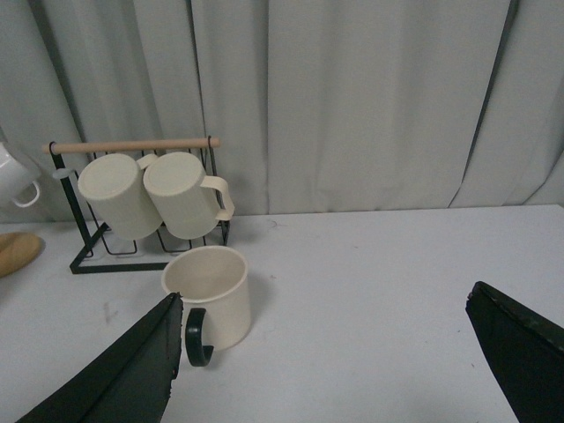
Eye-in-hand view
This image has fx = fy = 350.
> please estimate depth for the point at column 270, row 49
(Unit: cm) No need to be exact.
Roughly 47 cm.
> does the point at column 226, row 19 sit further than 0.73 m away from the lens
No.
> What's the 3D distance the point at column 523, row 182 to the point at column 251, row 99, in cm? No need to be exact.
Roughly 50 cm.
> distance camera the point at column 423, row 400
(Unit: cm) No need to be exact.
Roughly 34 cm.
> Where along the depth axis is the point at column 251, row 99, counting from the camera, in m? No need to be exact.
Roughly 0.51 m.
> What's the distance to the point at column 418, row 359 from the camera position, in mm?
Roughly 381 mm.
